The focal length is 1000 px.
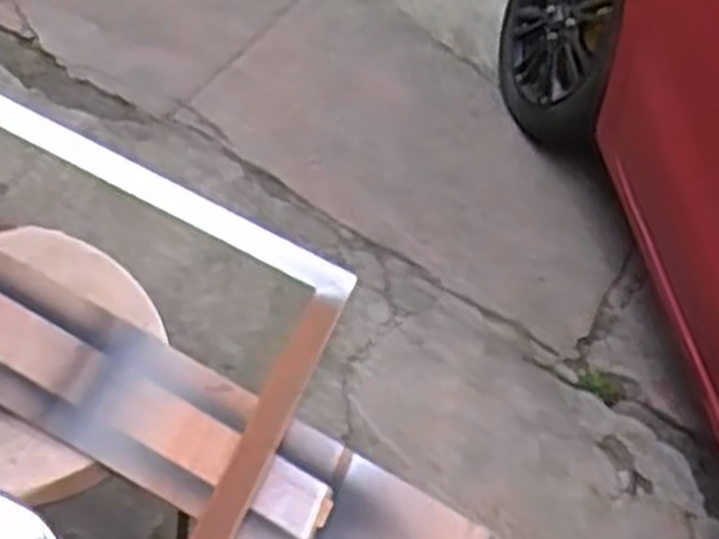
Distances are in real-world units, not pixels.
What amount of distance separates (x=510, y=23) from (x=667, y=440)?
114.2cm

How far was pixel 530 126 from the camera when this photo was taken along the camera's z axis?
2.36m

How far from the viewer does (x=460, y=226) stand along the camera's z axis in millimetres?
2152

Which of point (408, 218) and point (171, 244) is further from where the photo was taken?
point (408, 218)

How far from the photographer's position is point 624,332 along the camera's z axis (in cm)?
213.6

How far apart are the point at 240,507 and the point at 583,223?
1.35 metres

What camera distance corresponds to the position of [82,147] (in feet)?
4.44

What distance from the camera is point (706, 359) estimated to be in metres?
2.12

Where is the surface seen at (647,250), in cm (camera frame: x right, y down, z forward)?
(60.9, -4.1, 224.9)

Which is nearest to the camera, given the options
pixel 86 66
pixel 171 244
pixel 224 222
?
pixel 224 222

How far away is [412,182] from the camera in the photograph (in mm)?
2203

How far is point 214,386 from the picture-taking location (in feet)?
3.96

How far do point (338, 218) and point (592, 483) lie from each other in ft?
2.36

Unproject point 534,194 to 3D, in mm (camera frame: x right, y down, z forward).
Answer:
(377, -166, 2277)

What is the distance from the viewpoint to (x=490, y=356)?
6.443ft

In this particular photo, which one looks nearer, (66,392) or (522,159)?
(66,392)

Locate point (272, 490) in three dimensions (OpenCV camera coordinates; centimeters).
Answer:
(-10.4, 26.2, 118.1)

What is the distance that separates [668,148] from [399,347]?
0.79 meters

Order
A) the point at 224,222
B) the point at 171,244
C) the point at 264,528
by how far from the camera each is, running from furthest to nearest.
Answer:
the point at 171,244, the point at 224,222, the point at 264,528

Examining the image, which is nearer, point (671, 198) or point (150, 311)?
point (150, 311)

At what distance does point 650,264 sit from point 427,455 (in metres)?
0.74

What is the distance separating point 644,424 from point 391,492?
2.965ft

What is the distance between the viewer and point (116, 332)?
1216 millimetres
